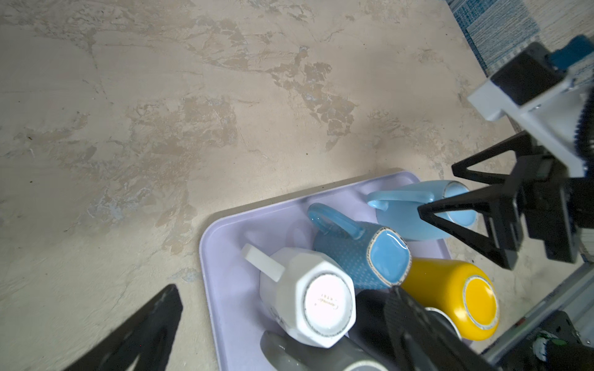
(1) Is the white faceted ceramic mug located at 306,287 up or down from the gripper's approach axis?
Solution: To aim directly at the white faceted ceramic mug located at 306,287, the end effector must shift, in its own frame, down.
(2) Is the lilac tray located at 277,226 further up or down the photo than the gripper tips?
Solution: The lilac tray located at 277,226 is further up in the photo.
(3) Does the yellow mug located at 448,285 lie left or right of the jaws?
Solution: Horizontally, the yellow mug located at 448,285 is offset from the gripper to the right.
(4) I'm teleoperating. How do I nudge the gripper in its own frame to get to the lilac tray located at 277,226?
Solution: The fingertips will meet the lilac tray located at 277,226 after a gripper-frame move of 0.014 meters left, 0.096 meters down and 0.169 meters forward.
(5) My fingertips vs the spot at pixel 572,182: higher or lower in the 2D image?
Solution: In the 2D image, the fingertips appear lower than the spot at pixel 572,182.
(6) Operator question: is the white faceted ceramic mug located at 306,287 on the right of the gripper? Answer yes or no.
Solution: Yes.
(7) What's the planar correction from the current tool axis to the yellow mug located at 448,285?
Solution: The alignment correction needed for the yellow mug located at 448,285 in the tool frame is 0.185 meters right and 0.119 meters down.
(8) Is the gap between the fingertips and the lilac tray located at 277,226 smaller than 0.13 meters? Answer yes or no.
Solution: No.
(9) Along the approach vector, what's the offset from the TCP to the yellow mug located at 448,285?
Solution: The approach-axis offset between the TCP and the yellow mug located at 448,285 is 0.098 meters.
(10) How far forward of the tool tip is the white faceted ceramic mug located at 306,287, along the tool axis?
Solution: Along the gripper's pointing direction, the white faceted ceramic mug located at 306,287 lies ahead of the fingertips by 0.054 meters.
